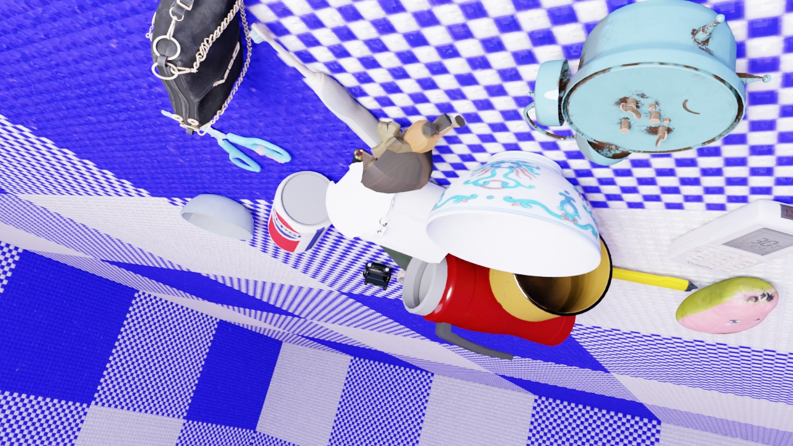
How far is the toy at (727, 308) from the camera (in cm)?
61.3
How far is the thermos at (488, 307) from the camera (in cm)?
67.1
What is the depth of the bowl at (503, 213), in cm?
48.1
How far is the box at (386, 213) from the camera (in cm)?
54.1
